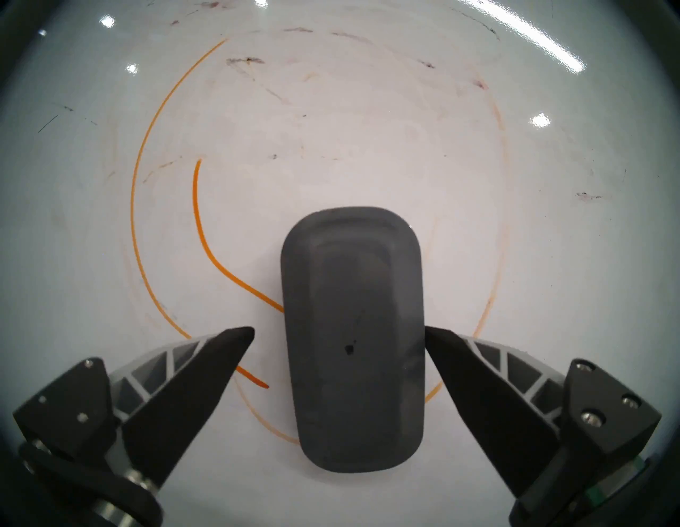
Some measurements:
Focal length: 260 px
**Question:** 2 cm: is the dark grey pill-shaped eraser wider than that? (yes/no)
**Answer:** Yes.

